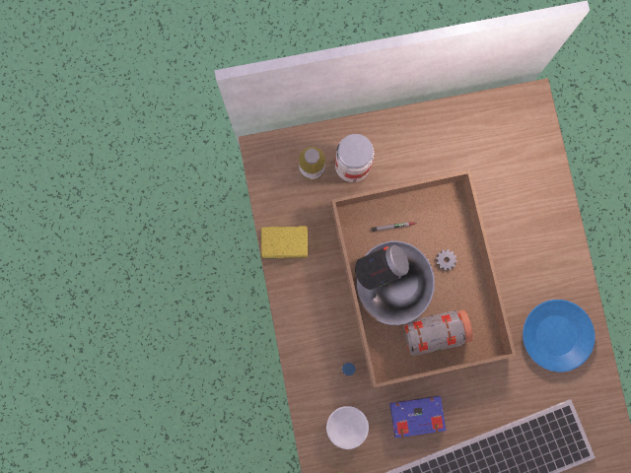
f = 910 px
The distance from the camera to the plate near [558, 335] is 6.4ft.
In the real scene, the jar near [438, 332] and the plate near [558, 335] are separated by 0.9ft, point to point.
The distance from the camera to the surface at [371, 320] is 6.4ft.
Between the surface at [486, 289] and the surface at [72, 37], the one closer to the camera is the surface at [486, 289].
